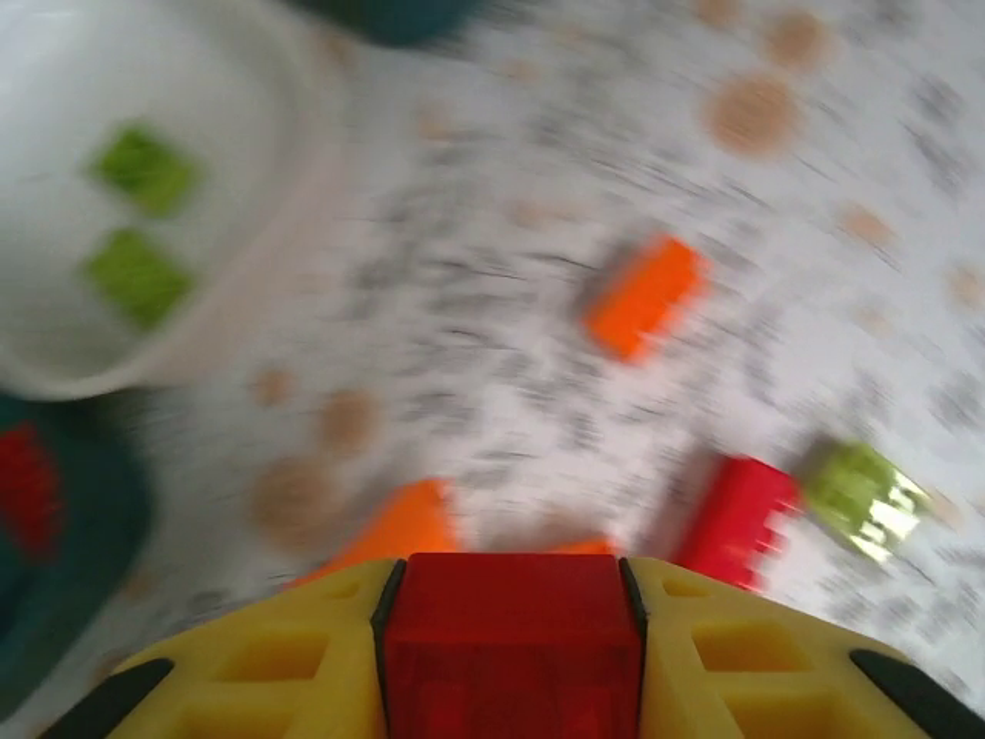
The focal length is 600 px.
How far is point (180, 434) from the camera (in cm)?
26.6
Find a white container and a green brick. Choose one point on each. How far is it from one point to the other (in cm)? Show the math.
White container: at (62, 79), depth ≈ 29.6 cm
Green brick: at (862, 496), depth ≈ 21.5 cm
Gap across the image ≈ 39.8 cm
Depth gap = 29.6 − 21.5 = 8.1 cm
Distance = √(gap across the image² + depth gap²) = √(39.8² + 8.1²) = 40.6 cm
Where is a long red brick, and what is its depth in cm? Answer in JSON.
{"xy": [739, 516], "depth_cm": 20.8}
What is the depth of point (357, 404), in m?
0.26
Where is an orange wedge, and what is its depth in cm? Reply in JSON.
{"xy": [393, 531], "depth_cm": 21.9}
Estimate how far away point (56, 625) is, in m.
0.22
